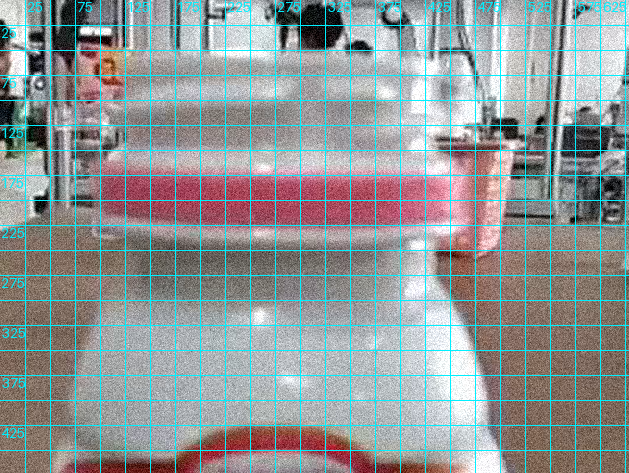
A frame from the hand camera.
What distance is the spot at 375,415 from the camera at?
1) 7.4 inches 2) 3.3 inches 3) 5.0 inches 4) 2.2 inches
2)

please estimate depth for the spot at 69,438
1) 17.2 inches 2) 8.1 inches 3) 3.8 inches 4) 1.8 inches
3)

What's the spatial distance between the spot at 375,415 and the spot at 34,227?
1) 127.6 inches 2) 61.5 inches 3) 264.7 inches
2)

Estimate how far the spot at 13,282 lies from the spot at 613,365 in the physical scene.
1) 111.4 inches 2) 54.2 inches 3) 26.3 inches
3)

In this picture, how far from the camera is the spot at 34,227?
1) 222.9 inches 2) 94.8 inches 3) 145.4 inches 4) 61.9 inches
4)

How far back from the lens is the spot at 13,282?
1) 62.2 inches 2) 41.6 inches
2)

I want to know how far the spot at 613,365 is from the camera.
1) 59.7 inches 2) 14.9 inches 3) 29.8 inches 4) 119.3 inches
3)

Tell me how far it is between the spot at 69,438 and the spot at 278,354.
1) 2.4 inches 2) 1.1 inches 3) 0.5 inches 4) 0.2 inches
2)

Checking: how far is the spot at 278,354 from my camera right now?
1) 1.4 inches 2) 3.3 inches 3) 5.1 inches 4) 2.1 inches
2)

